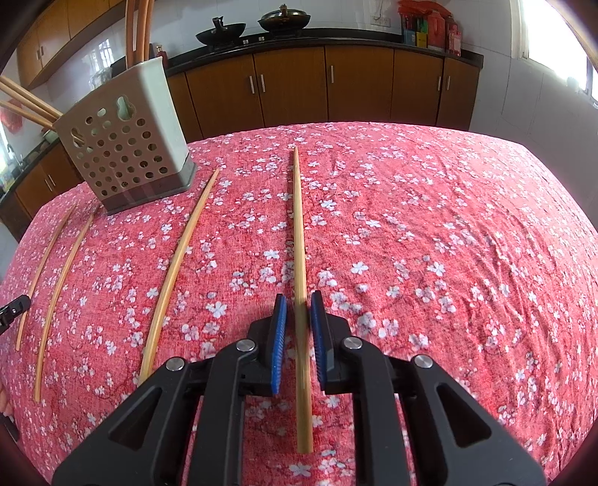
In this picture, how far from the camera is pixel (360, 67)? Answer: 98.2 cm
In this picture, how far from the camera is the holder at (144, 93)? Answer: 13.0 cm
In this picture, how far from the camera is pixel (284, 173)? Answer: 22.1 cm
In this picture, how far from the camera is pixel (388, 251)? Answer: 14.9 cm
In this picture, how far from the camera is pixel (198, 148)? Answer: 28.4 cm
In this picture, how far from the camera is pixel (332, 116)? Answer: 122.2 cm
